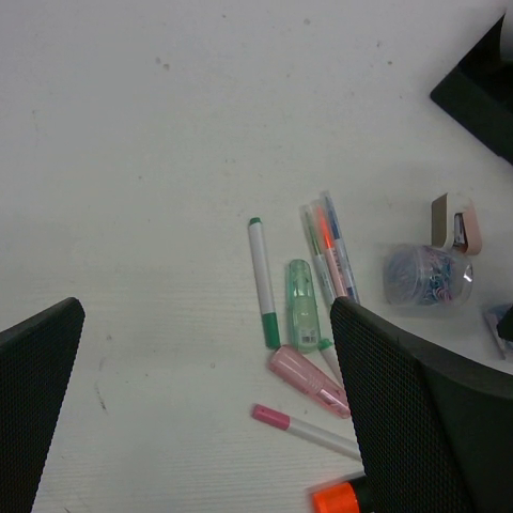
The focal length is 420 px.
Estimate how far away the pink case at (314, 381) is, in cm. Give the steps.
Real span ≈ 2.4 cm
Edges: (304, 394), (321, 372)
Apparent span = √((321 - 304)² + (394 - 372)²) = 28 px
Depth = focal length · real span / apparent span = 420 · 2.4 / 28 = 36.0 cm
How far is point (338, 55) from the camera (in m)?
0.47
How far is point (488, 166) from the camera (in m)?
0.46
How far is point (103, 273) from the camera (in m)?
0.37
